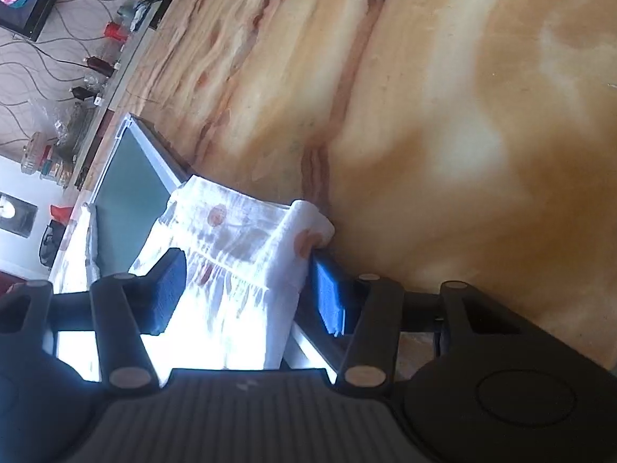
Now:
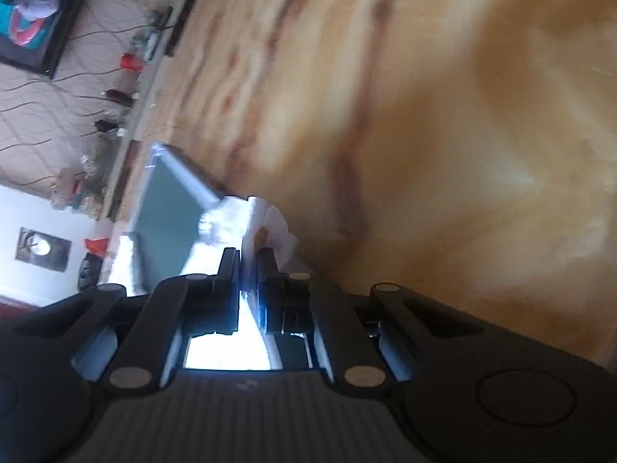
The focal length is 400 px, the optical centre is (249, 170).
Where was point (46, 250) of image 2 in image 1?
[11, 213]
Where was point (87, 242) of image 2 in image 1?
[53, 208]
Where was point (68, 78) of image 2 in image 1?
[51, 42]
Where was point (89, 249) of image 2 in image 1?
[54, 216]
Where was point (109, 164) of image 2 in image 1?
[82, 132]
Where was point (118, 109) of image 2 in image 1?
[97, 77]
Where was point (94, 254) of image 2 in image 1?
[58, 222]
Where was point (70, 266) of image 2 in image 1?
[34, 231]
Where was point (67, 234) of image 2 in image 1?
[34, 198]
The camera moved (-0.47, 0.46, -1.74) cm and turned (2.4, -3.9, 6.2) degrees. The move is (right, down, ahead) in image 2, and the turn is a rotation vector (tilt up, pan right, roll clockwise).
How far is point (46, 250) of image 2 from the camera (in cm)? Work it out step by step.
Match in image 1: (11, 213)
Lens distortion: too large to triangulate
Depth ≈ 223.4 cm
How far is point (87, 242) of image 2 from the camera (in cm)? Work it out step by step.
Match in image 1: (53, 208)
Lens distortion: too large to triangulate
Depth ≈ 221.4 cm
